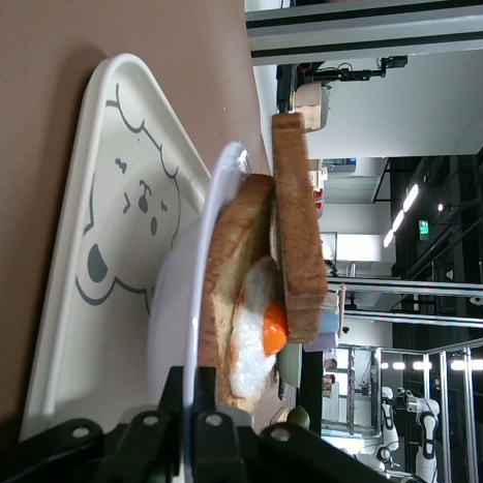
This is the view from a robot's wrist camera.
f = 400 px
How much length does the egg slice have?
Answer: 2.9 inches
i need the depth for the plate at (139,176)
Answer: 8.3 inches
